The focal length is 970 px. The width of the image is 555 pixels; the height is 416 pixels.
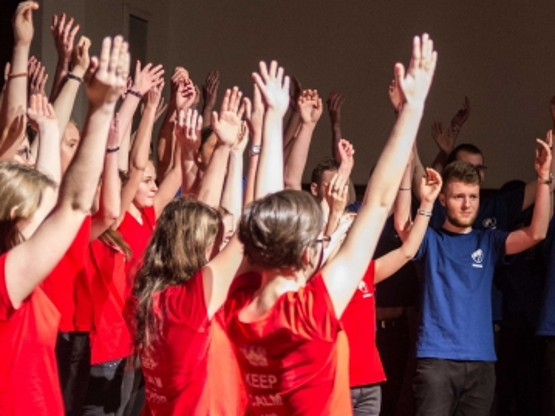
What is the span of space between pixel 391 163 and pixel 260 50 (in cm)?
396

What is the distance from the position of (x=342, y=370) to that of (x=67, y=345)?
1351mm

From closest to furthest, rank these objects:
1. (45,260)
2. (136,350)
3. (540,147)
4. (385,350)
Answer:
(45,260) → (136,350) → (540,147) → (385,350)

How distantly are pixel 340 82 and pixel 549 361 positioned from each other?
8.37 feet

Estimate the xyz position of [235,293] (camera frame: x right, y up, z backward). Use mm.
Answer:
(-96, -196, -2227)

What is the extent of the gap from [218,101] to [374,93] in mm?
1061

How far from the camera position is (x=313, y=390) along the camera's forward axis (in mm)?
2076

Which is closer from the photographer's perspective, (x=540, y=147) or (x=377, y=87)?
(x=540, y=147)

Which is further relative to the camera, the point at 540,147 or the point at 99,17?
the point at 99,17

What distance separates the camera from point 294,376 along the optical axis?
6.80 ft

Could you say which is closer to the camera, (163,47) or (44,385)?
(44,385)

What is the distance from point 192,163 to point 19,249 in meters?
1.20

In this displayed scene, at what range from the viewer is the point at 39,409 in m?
2.09

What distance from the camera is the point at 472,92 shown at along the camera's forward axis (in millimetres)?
5503

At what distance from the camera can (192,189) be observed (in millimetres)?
3214

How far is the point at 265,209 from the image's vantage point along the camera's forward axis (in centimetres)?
210

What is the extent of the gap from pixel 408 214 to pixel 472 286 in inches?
15.3

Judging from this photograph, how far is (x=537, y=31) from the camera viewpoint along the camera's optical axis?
17.6ft

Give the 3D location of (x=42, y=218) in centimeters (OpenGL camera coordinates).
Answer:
(-57, -3, -234)

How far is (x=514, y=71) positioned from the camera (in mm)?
5403

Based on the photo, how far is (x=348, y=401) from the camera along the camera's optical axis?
220cm

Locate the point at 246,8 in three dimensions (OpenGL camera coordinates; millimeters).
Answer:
(-194, 1255, -6096)

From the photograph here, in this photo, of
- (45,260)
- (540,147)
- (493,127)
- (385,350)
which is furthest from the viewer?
(493,127)
